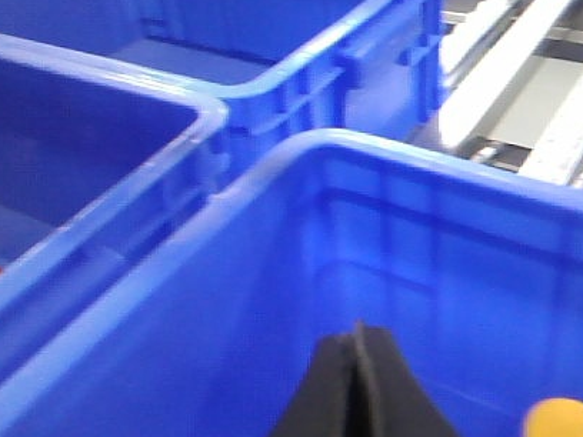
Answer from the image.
Query: which one is more distant point (x=529, y=290) or point (x=93, y=4)
Result: Point (x=93, y=4).
Query: which one is more distant point (x=359, y=129) or point (x=103, y=276)
Result: Point (x=359, y=129).
Query: which one is more distant point (x=35, y=344) or point (x=72, y=116)
Result: Point (x=72, y=116).
Query: Distance between point (x=35, y=344) and point (x=359, y=129) please
No need to be exact. Don't use digits.
Result: Twenty-eight centimetres.
Query: Tell me how far into the scene point (x=226, y=36) sits, measured from the camera. No need to be exact. Don't use digits.
Result: Seventy-three centimetres.
